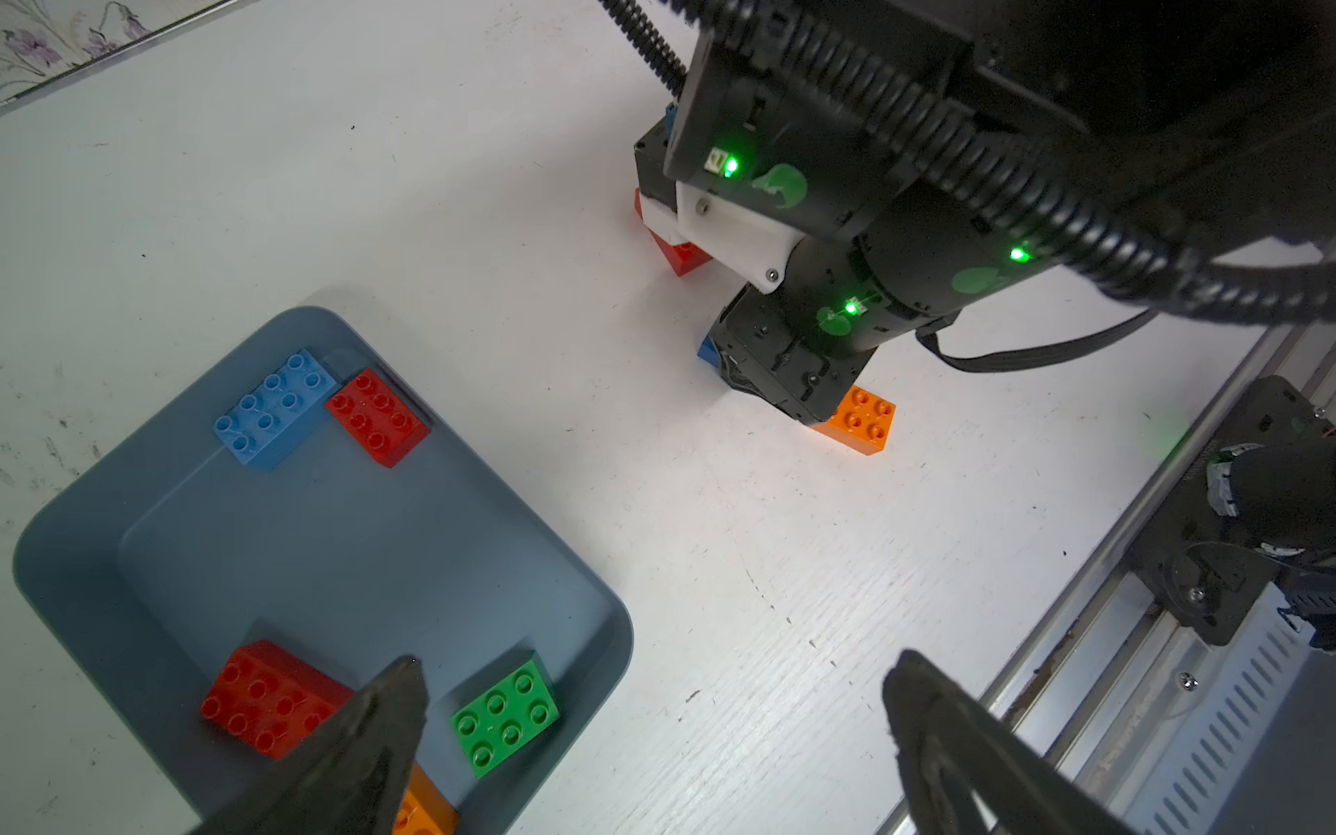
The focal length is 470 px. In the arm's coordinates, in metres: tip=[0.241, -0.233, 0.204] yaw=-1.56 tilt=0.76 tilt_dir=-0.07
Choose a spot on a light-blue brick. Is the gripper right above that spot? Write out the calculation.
Light-blue brick: pixel (274, 408)
Going straight down, the gripper lands at: (635, 600)
Offset right in the image ≈ -0.214 m
Offset up in the image ≈ 0.102 m
Image right, in the arm's axes = (cos(yaw), sin(yaw)) = (cos(-1.56), sin(-1.56)) = (0.011, -1.000)
Image up, in the arm's axes = (-sin(yaw), cos(yaw)) = (1.000, 0.011)
Move = offset right · image right + offset up · image up = -0.214 · (0.011, -1.000) + 0.102 · (1.000, 0.011) = (0.100, 0.215) m
Target = tip + move = (0.241, -0.233) + (0.100, 0.215) = (0.341, -0.018) m
Length of the move = √(0.100² + 0.215²) = 0.237 m
Lined up (within 0.02 m)? 0.237 ≥ 0.02, so no
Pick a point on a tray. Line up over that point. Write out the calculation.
Tray: pixel (346, 550)
Going straight down, the gripper lands at: (635, 600)
Offset right in the image ≈ -0.171 m
Offset up in the image ≈ 0.027 m
Image right, in the arm's axes = (cos(yaw), sin(yaw)) = (cos(-1.56), sin(-1.56)) = (0.011, -1.000)
Image up, in the arm's axes = (-sin(yaw), cos(yaw)) = (1.000, 0.011)
Move = offset right · image right + offset up · image up = -0.171 · (0.011, -1.000) + 0.027 · (1.000, 0.011) = (0.025, 0.171) m
Target = tip + move = (0.241, -0.233) + (0.025, 0.171) = (0.266, -0.062) m
Length of the move = √(0.025² + 0.171²) = 0.173 m
Lined up before the move (within 0.02 m)? 0.173 ≥ 0.02, so no
